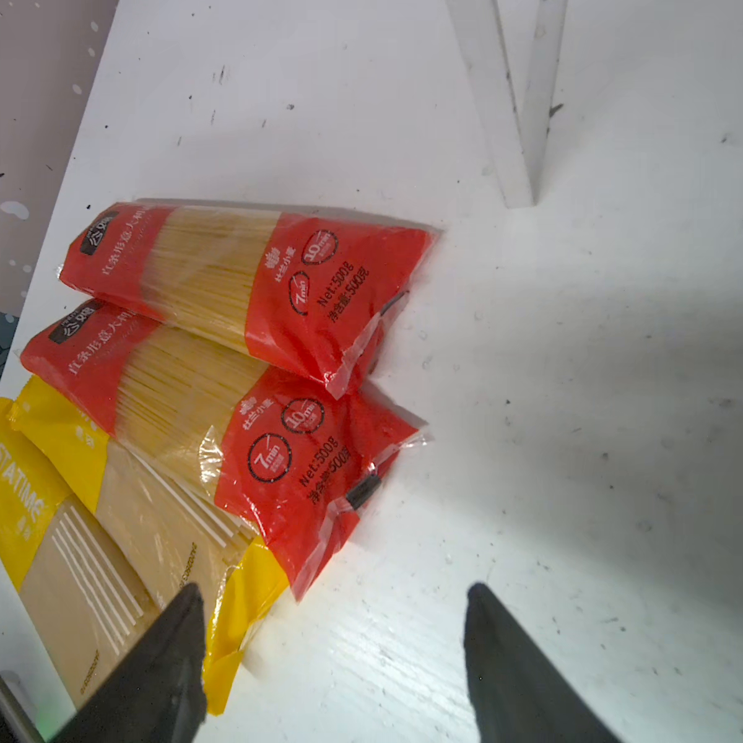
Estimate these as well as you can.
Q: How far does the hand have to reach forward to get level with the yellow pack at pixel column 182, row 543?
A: Around 10.2 cm
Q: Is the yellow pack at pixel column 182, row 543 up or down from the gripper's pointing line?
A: Down
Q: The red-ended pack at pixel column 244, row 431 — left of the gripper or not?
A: Yes
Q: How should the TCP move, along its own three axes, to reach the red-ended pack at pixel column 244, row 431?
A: Left: 4.1 cm, down: 3.0 cm, forward: 10.5 cm
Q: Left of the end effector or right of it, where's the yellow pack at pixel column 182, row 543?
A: Left
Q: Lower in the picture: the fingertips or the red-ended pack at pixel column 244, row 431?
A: The fingertips
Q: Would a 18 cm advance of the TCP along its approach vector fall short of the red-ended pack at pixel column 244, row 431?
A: No
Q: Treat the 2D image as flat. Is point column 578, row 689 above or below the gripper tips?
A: Below
